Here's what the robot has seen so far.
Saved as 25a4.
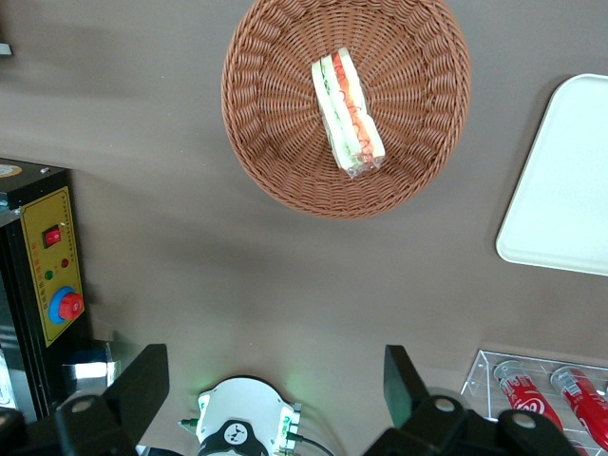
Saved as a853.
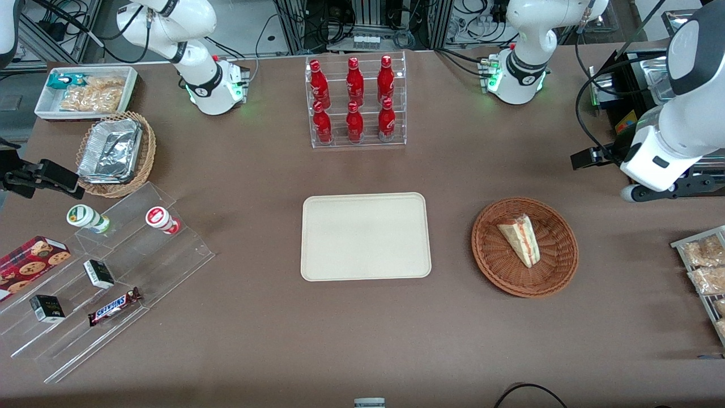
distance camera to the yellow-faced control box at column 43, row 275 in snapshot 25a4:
21 in
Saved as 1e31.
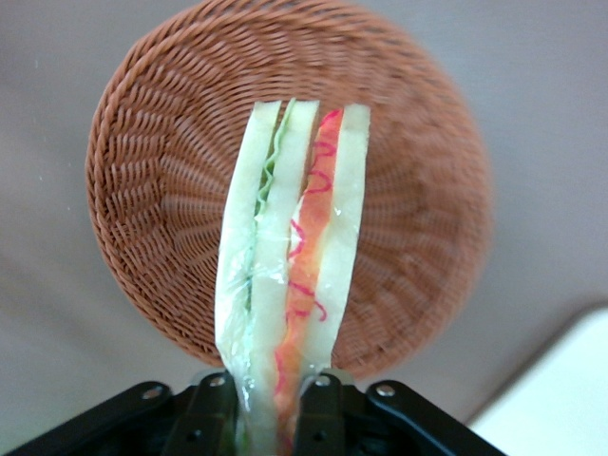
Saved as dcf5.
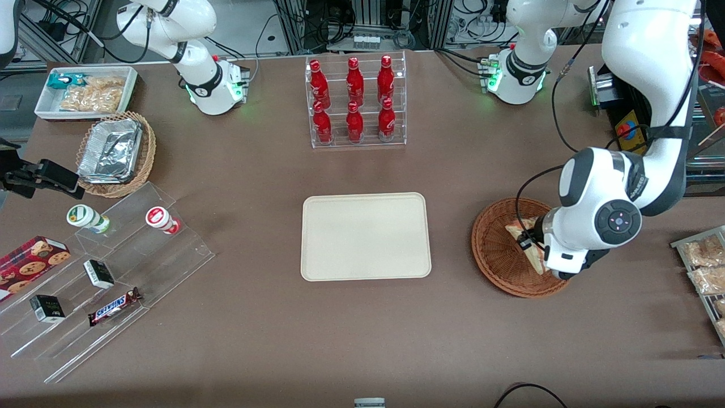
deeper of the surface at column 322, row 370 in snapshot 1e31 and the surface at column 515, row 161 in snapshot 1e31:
The surface at column 515, row 161 in snapshot 1e31
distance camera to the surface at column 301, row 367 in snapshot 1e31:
5 in
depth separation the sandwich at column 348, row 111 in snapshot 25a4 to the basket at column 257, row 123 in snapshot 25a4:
3 in
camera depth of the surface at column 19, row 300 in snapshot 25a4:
20 in
